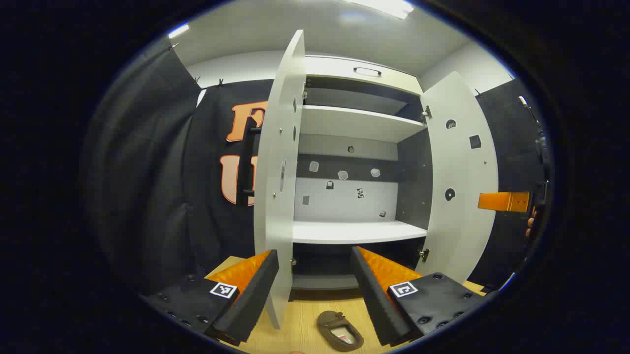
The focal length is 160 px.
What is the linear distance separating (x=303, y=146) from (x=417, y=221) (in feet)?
2.112

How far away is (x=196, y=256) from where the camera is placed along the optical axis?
0.760 meters

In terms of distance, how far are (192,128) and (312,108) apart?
970 mm

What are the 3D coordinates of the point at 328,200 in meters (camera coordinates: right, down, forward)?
(0.068, 0.116, 0.724)

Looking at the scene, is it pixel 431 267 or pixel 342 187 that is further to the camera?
pixel 342 187

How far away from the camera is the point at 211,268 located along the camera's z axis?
80.4 centimetres

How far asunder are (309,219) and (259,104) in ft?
2.884

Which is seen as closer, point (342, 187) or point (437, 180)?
point (437, 180)

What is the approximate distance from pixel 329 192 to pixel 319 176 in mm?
96

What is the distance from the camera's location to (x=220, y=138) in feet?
2.876

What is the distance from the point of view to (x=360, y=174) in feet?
2.409

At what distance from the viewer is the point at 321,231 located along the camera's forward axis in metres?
0.528

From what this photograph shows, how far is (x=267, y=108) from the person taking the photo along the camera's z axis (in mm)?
184

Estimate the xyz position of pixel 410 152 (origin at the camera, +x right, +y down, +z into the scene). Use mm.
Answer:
(451, -139, 625)

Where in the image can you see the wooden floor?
[305, 319]

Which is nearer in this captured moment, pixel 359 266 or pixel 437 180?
pixel 359 266

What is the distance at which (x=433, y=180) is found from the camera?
0.458m

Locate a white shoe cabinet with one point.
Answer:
(354, 123)

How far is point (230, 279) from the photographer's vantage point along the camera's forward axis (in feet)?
0.269
